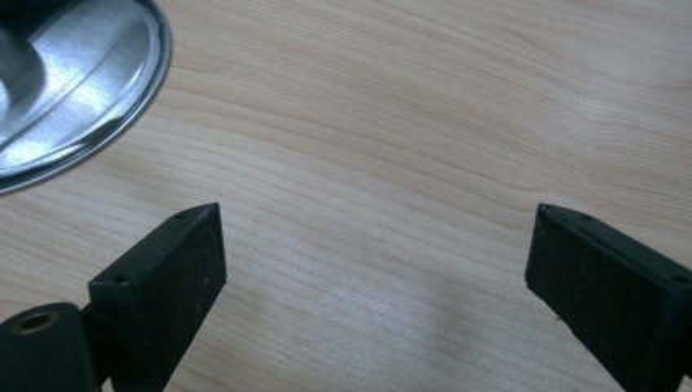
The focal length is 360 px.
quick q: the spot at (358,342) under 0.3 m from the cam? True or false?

True

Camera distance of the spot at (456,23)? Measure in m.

0.190

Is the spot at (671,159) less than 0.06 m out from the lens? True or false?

False

